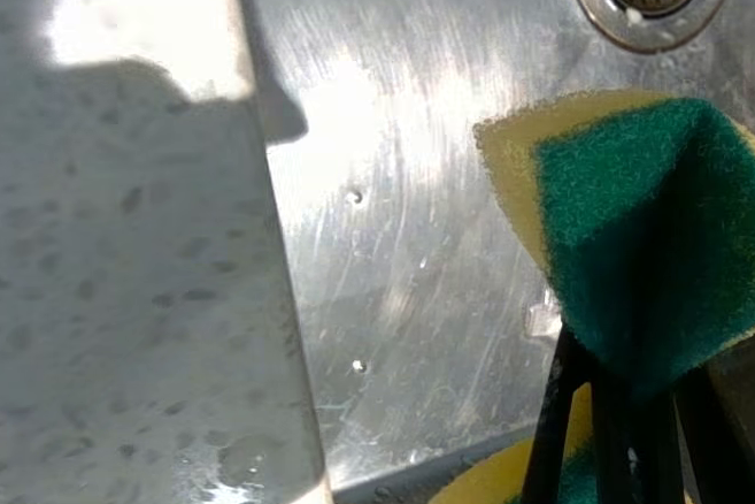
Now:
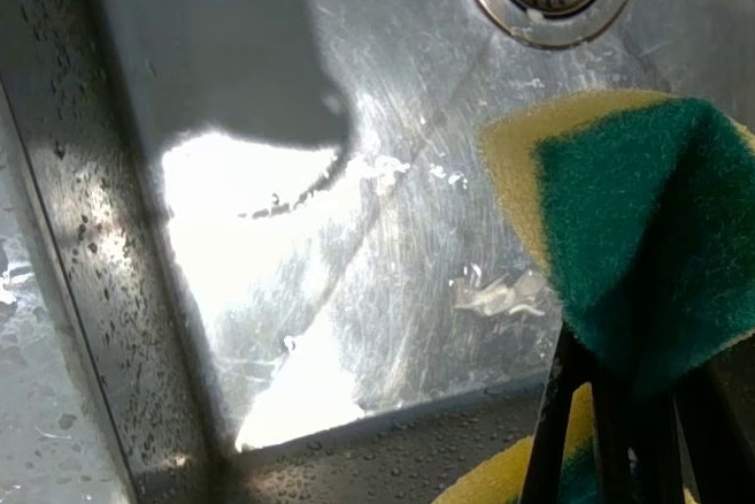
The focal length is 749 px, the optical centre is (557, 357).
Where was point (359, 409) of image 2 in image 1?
[429, 448]
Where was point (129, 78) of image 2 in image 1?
hidden
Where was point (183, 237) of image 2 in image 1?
hidden
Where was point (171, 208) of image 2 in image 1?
hidden
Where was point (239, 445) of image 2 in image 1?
hidden
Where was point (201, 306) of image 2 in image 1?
hidden
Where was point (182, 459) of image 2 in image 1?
out of view
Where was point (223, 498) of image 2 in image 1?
out of view
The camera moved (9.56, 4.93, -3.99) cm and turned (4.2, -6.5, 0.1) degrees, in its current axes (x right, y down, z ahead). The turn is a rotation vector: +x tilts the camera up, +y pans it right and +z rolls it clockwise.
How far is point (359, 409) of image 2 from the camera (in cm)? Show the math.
Same point in image 1: (429, 448)
Lens distortion: small
Without the rotation = (429, 448) rotated by (-4.2, 6.5, -0.1) degrees = (514, 503)
Disparity in x = 514 - 359 = 155 px
Pixels from centre = 514 - 557 = -43 px
Depth = (focal length × move right - pixels from centre × move ahead) / disparity = (749 × 9.56 - (-43) × (-3.99)) / 155 = (7160.44 - 171.57) / 155 = 6988.87 / 155 = 45.1 cm
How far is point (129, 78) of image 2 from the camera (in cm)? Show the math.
Same point in image 1: hidden, so can't triangulate
Depth by eye ≈ 34.9 cm
